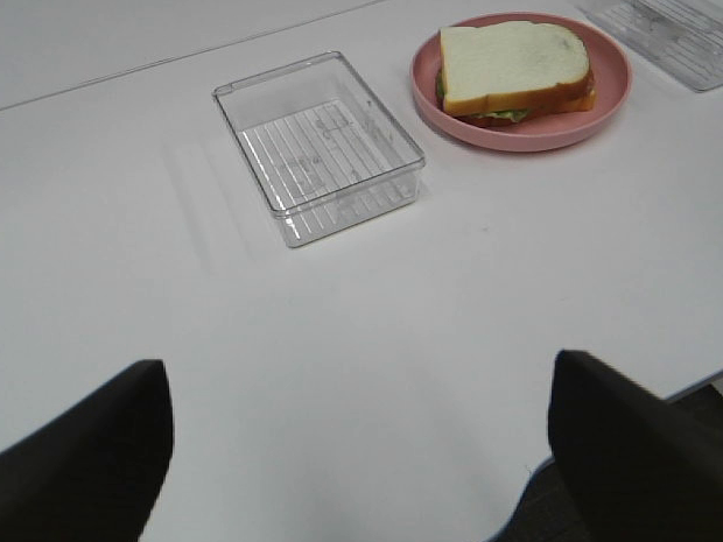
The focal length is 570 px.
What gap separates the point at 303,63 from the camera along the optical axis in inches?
21.98

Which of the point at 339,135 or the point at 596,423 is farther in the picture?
the point at 339,135

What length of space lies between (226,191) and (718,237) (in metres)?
0.411

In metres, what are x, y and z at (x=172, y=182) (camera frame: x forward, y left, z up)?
(0.537, 0.178, 0.083)

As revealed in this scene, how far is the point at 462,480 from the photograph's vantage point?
35.4 cm

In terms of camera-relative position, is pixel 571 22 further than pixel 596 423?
Yes

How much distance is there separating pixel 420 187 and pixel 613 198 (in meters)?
0.162

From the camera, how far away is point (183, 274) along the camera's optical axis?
467 millimetres

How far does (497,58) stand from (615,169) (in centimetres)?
15.0

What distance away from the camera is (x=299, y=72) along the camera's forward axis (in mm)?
562

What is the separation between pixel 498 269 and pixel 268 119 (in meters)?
0.287

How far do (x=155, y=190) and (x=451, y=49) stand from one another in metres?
0.314

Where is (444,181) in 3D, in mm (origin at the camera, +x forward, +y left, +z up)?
(514, -75, 81)

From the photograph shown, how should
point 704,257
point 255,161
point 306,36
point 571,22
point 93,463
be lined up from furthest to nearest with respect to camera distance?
point 306,36 → point 571,22 → point 255,161 → point 704,257 → point 93,463

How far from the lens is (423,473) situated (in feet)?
1.174

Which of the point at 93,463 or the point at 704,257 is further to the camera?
the point at 704,257

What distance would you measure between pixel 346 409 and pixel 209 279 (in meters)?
0.161

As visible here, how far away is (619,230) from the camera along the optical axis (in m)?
0.466

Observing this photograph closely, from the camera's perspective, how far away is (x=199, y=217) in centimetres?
50.6

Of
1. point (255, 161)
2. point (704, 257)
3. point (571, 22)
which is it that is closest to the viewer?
point (704, 257)

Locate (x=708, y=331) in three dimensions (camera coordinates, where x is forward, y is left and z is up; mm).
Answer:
(404, -239, -41)

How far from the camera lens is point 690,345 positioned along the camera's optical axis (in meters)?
0.398

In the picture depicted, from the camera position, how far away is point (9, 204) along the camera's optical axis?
532mm
